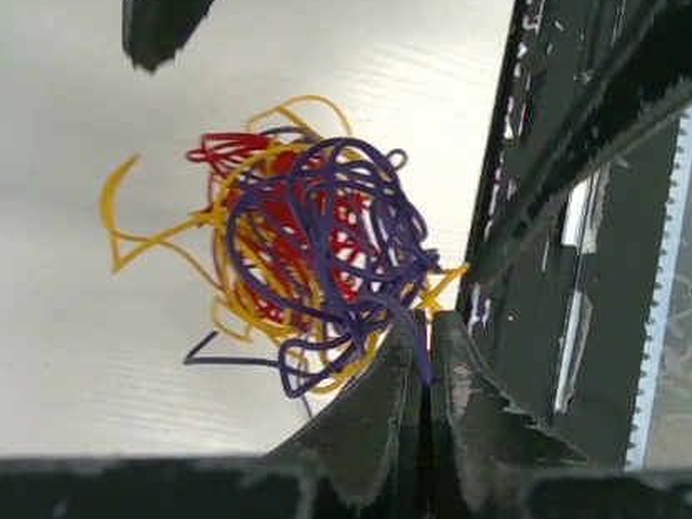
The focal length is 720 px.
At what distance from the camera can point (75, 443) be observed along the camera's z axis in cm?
37.8

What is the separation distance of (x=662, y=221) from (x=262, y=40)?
25.9 centimetres

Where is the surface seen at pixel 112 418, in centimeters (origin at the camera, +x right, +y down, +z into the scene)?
(-11.5, 7.9, 38.1)

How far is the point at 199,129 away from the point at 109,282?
8.9 centimetres

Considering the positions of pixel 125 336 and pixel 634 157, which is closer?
pixel 125 336

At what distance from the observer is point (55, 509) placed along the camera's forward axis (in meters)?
0.04

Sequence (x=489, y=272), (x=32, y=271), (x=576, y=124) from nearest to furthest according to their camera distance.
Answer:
(x=576, y=124), (x=489, y=272), (x=32, y=271)

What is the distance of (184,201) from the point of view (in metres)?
0.38

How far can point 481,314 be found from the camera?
16.14 inches

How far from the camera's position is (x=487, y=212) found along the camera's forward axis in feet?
1.34

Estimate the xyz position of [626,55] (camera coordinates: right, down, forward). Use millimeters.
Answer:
(42, -31, 103)

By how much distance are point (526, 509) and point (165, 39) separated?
0.466ft

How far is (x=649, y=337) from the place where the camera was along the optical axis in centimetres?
42.5

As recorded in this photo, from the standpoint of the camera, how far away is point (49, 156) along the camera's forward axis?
372 millimetres

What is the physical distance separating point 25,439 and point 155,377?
6.5cm

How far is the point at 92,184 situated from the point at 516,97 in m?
0.23

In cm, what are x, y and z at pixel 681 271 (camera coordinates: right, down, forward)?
(20.9, 0.8, 42.7)

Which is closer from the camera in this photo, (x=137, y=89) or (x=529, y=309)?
(x=137, y=89)

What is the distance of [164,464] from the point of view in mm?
35

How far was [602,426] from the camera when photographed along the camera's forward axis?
42.0cm

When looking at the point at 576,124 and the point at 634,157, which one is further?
the point at 634,157

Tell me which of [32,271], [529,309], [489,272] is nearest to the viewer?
[489,272]

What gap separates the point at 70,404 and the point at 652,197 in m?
0.34
